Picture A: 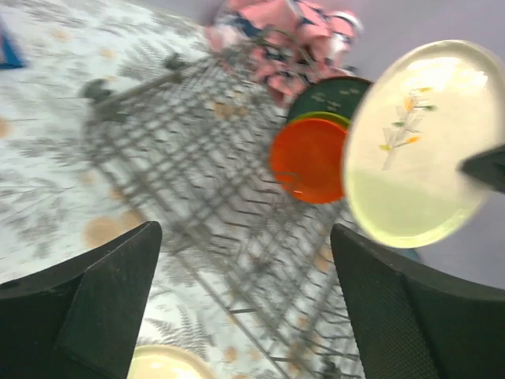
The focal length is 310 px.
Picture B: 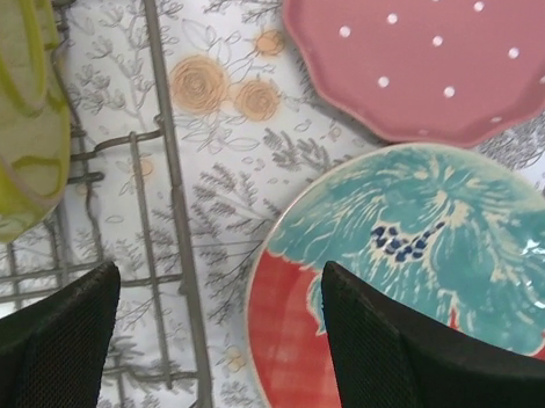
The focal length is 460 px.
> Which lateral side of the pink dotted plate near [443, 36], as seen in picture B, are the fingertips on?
left
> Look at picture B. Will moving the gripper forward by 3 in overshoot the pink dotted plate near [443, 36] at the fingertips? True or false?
false
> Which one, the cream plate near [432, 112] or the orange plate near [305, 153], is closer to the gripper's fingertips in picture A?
cream plate
